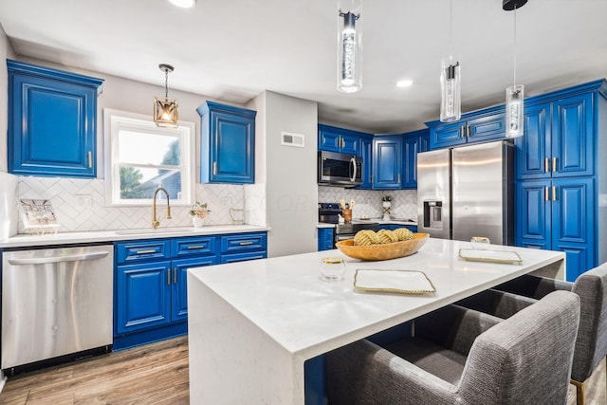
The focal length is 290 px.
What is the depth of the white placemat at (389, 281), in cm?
110.8
